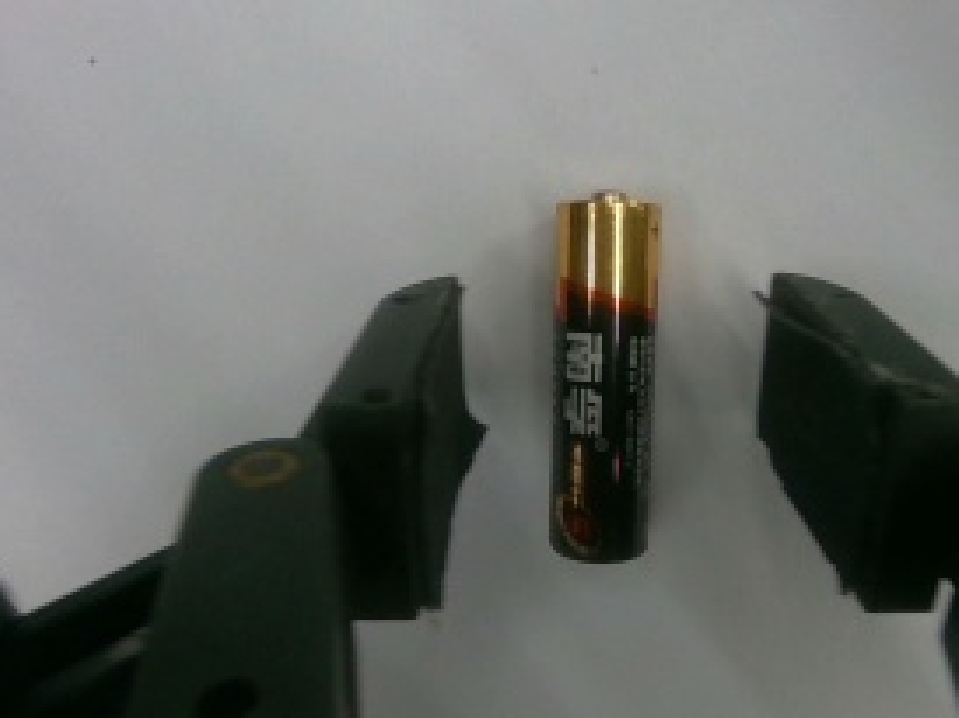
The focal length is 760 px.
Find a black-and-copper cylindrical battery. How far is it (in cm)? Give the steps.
Pixel: (607, 222)
Edge pixels: (599, 562), (608, 194)
Size in the image = √((608 - 599)² + (562 - 194)²) = 368 px
Physical size ≈ 5.0 cm
Depth = focal length · physical size / size in the image = 760 · 5.0 / 368 = 10.3 cm
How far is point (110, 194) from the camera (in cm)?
11.4
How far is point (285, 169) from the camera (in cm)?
11.2
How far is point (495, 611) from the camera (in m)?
0.121
